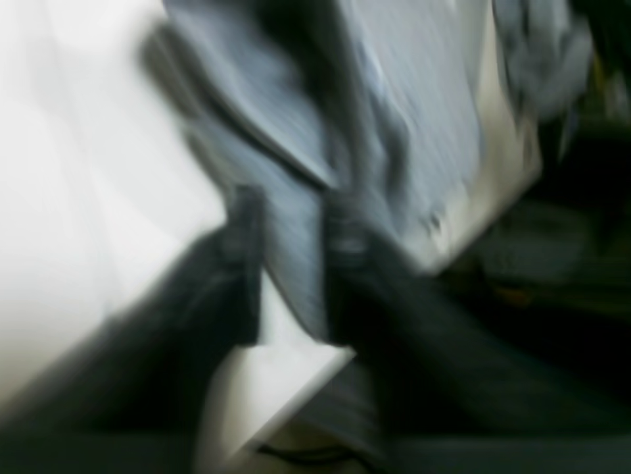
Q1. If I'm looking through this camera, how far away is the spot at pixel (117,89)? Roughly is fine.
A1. 0.14 m

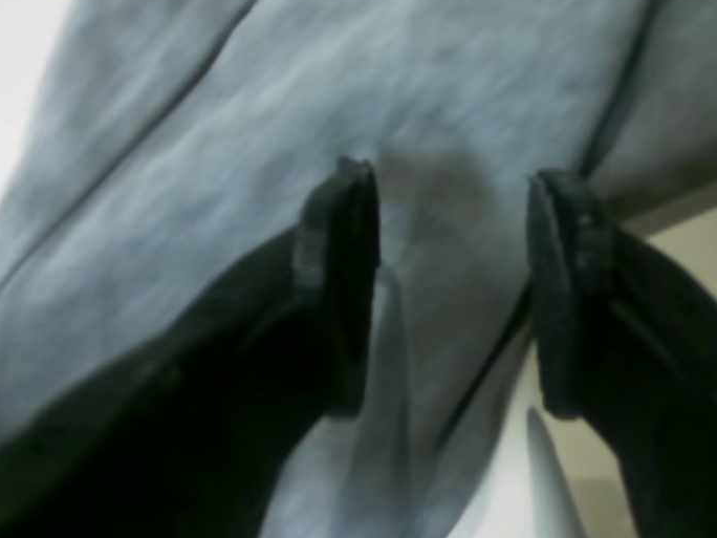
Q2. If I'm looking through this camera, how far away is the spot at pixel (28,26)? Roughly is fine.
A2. 0.20 m

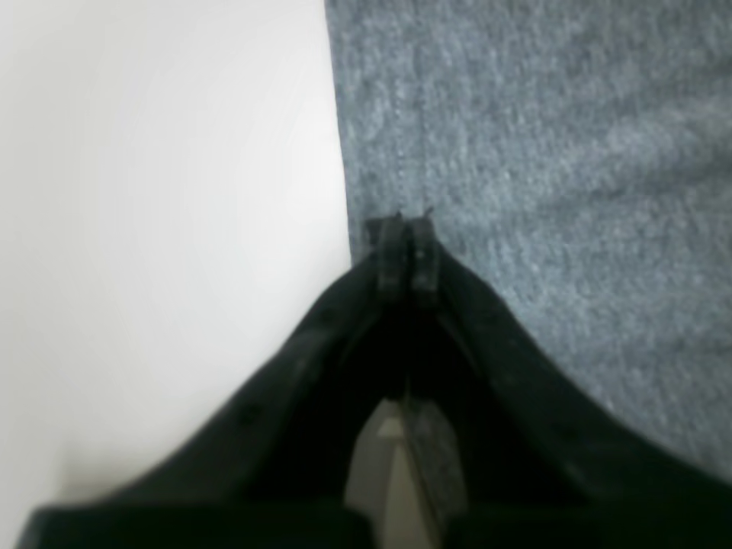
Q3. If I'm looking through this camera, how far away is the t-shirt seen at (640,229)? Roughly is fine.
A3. 0.12 m

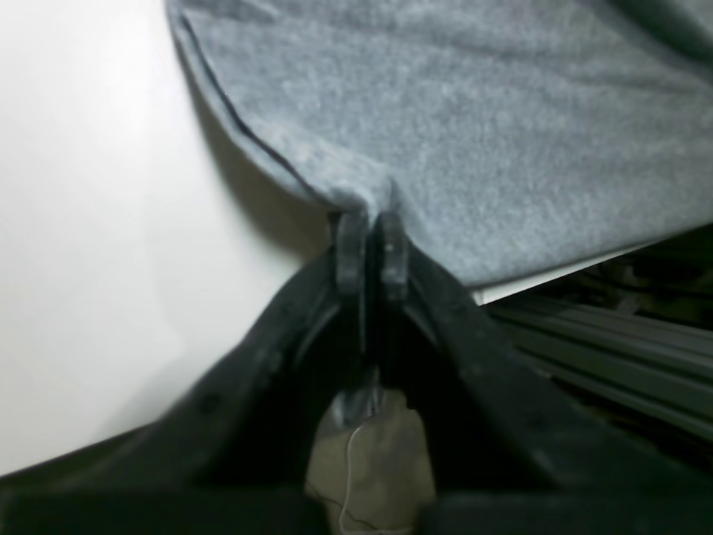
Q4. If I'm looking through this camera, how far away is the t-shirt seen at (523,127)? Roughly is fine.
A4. 0.21 m

